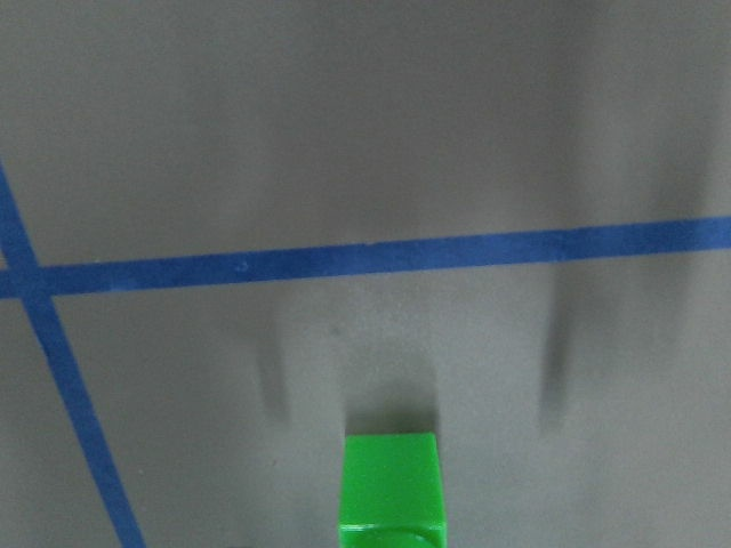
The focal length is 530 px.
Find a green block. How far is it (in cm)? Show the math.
Location: (388, 485)
Opposite edges: (340, 489), (442, 489)
Span in pixels = 442 - 340 = 102 px
Real span ≈ 3.1 cm
Depth = focal length · real span / span in pixels = 530 · 3.1 / 102 = 16.1 cm
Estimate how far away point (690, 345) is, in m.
0.170
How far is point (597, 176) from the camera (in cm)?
14.8
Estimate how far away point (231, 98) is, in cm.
14.1
